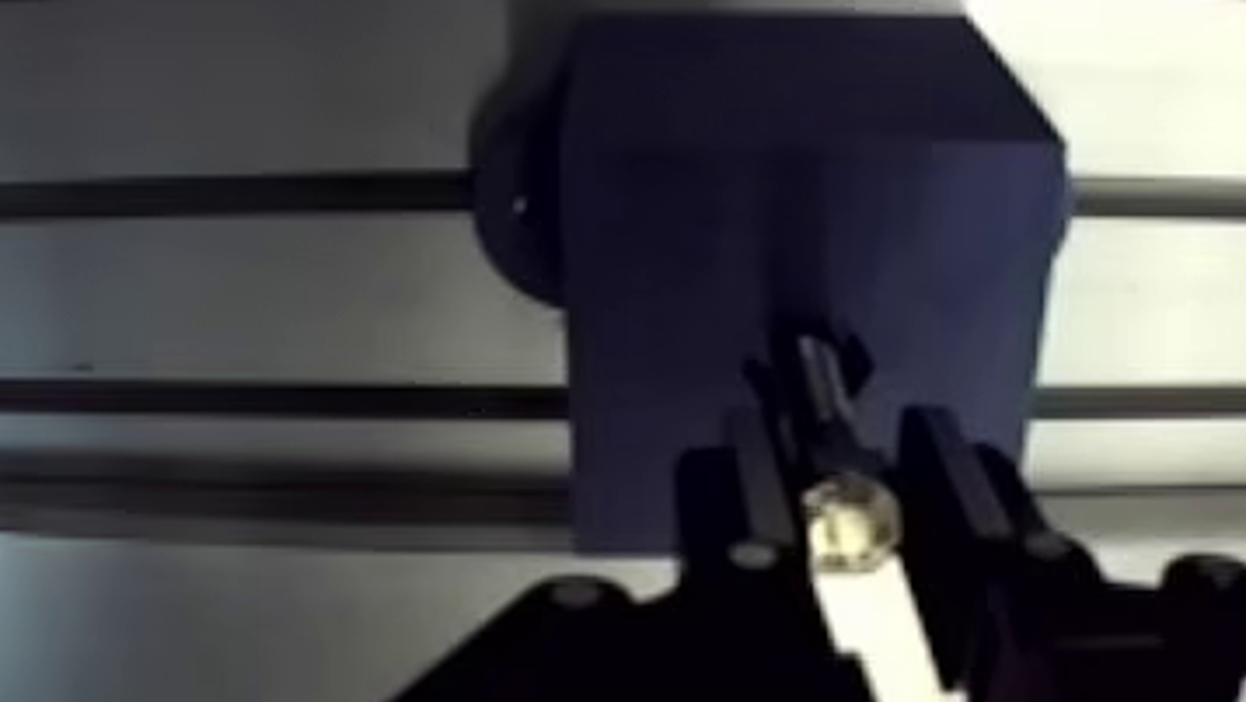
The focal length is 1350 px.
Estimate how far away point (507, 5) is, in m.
0.25
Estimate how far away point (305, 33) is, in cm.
25.5
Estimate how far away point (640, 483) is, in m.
0.21
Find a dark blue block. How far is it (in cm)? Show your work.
Position in the image: (807, 186)
Edges: (549, 306), (1061, 154)
Size in pixels = sqrt((1061 - 549)**2 + (306 - 154)**2) = 534 px
True size ~ 7.9 cm
Depth = focal length * true size / size in pixels = 1350 * 7.9 / 534 = 20.0 cm
